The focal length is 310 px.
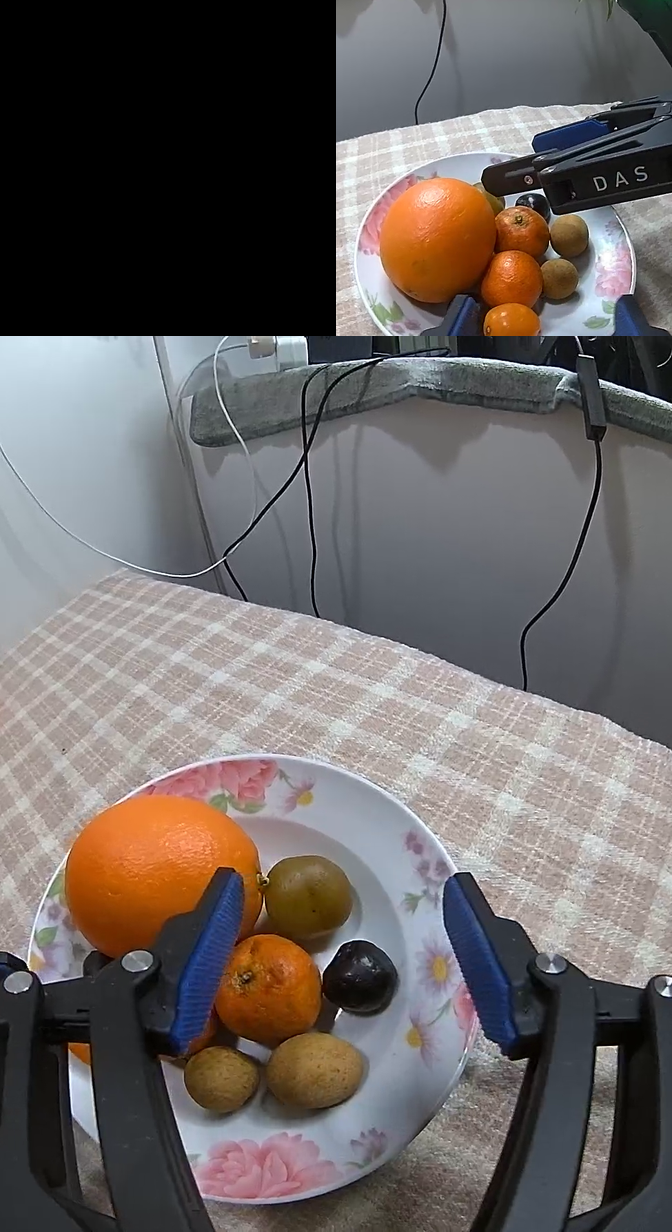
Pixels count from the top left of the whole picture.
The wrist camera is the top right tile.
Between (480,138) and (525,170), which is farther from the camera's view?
(480,138)

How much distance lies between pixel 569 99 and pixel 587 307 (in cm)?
51.7

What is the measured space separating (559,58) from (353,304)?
0.520 m

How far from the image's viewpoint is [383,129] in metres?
0.493

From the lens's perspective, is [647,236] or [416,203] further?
[647,236]

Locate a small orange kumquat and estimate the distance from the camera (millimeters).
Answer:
(511, 326), 133 millimeters

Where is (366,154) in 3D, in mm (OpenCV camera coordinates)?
(-142, -18, 298)

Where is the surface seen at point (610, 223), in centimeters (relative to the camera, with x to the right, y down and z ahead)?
(7.5, 3.8, 20.6)

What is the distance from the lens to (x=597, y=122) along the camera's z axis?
7.86 inches

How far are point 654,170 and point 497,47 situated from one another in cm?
44.6

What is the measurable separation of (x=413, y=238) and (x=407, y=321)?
4.6 centimetres

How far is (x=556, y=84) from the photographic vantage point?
585mm

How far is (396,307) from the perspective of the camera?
14.8cm

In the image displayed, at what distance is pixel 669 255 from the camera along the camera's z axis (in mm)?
222

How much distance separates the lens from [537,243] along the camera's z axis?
0.187m

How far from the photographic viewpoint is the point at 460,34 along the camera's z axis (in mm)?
456

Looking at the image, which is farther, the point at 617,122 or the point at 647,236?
the point at 647,236

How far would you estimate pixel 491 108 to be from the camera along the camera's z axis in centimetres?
56.2
